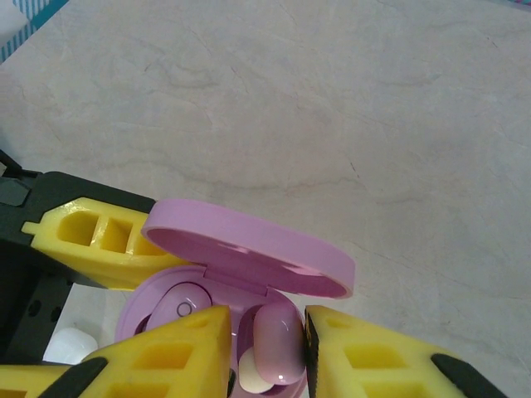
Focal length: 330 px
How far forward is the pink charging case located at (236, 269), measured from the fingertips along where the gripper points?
about 0.6 inches
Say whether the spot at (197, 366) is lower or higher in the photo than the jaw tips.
lower
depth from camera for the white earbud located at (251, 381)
about 3.5 inches
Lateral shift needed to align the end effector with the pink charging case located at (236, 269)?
left by 0.4 inches
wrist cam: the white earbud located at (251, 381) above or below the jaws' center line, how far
down by 0.4 inches
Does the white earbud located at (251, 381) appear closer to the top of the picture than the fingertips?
no
